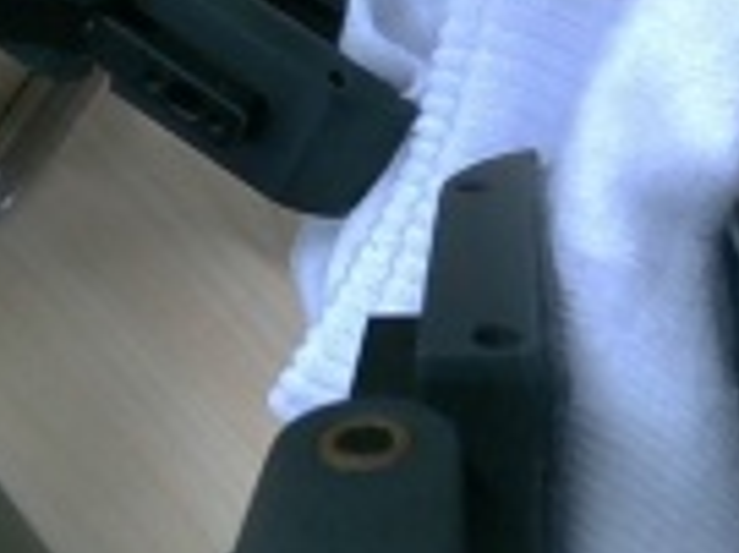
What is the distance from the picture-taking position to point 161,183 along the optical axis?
228 millimetres

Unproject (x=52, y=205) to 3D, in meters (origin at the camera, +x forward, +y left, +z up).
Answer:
(0.246, 0.062, 0.015)

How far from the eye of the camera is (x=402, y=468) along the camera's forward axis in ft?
0.217

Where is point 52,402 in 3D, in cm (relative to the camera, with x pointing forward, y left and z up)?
(22.6, 5.6, -2.2)

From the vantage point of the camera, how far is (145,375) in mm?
214

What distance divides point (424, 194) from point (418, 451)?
0.287 ft

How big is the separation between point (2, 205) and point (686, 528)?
199mm

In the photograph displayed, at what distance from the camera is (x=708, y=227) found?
3.47 inches

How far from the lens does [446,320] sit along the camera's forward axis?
0.253 ft

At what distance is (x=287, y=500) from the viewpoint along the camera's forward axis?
0.065 m

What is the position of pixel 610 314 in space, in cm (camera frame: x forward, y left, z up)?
(8.6, -1.8, -0.3)

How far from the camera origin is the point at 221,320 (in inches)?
8.16

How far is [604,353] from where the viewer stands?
8.5 cm

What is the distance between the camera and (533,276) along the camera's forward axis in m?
0.082
